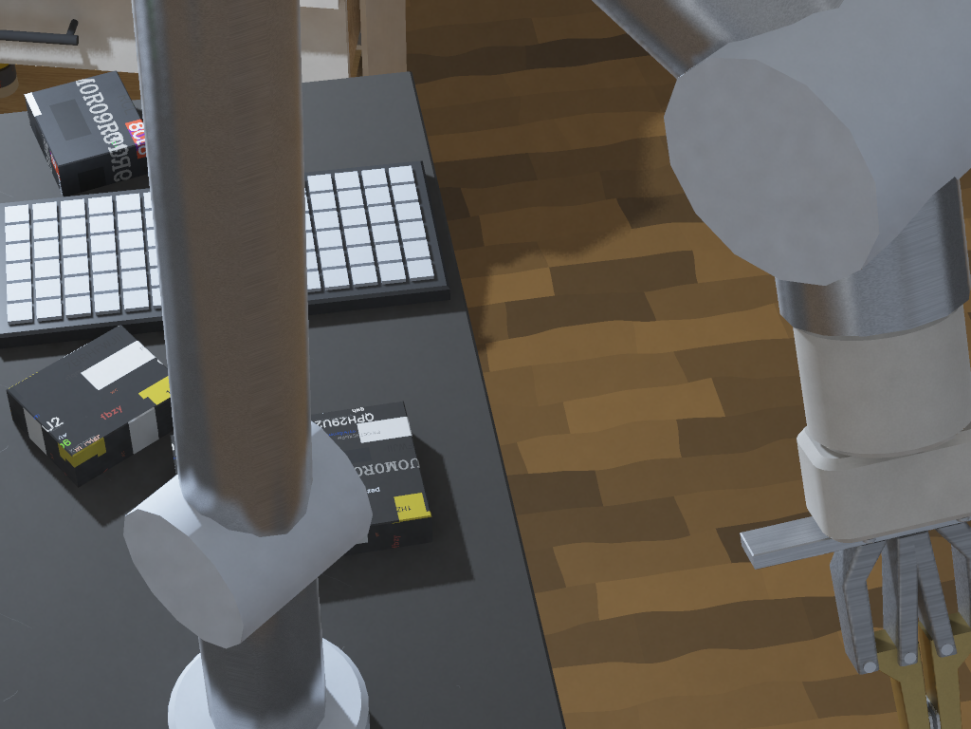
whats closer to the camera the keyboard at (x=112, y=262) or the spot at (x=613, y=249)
The keyboard at (x=112, y=262)
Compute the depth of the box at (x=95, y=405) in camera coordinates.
Around 1.40 m
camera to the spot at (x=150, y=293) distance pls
Around 1.49 m
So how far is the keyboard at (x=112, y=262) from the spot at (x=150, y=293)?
Around 0.04 m
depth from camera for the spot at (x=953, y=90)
Around 0.71 m
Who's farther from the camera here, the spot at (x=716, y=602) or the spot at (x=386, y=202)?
The spot at (x=716, y=602)
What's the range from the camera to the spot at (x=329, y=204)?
Around 1.55 m
